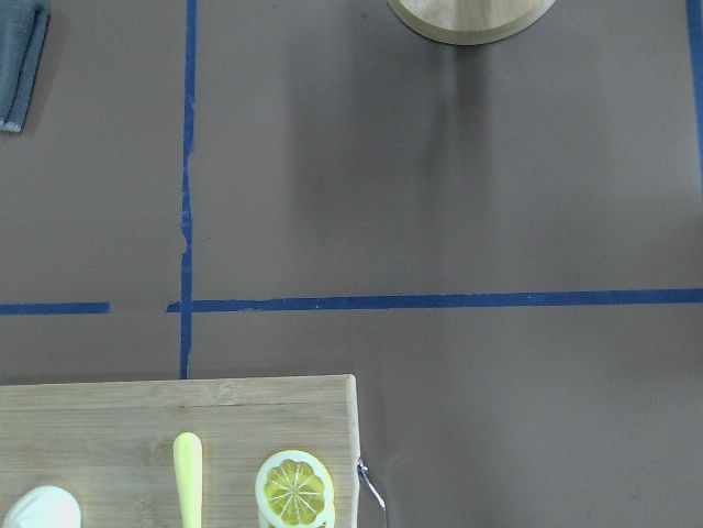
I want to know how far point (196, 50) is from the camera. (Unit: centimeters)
45 cm
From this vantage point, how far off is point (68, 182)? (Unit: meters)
0.46 m
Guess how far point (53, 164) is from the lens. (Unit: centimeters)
46 cm
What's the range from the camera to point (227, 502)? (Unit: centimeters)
39 cm
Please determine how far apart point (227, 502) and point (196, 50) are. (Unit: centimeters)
38 cm
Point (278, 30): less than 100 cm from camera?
Yes
